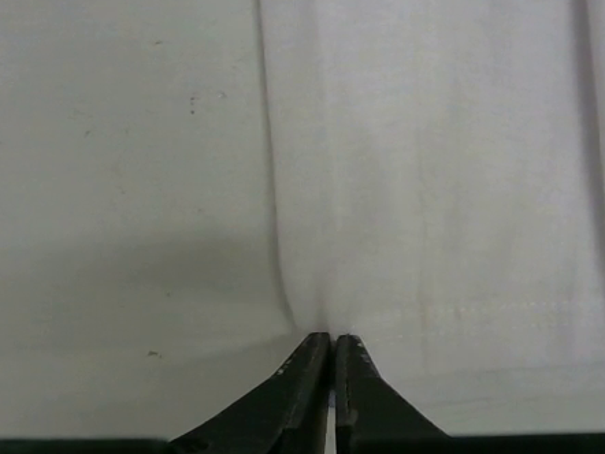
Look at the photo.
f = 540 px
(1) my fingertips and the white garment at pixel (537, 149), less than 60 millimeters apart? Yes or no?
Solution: no
